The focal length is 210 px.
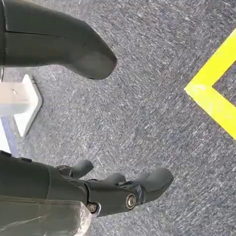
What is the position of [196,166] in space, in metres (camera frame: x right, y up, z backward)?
(0.223, -0.139, -0.602)

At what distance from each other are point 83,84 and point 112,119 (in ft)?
0.787

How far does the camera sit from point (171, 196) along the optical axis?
649 millimetres

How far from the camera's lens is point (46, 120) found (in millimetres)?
1154

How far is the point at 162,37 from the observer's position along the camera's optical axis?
0.697 meters

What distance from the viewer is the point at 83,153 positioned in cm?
93.5

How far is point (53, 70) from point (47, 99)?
162 mm

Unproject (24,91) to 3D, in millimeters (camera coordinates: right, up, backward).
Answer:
(-580, 166, -1306)

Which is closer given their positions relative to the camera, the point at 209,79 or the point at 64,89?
the point at 209,79

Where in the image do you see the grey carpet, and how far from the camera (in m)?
[162, 98], 0.685 m

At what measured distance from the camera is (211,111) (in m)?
0.582

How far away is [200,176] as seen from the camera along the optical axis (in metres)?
0.594

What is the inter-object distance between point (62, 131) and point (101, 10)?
578 mm

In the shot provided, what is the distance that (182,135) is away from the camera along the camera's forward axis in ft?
2.086

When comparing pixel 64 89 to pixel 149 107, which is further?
pixel 64 89

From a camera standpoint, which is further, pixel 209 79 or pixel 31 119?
pixel 31 119

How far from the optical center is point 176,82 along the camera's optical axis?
65.7cm

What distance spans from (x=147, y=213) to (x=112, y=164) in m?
0.215
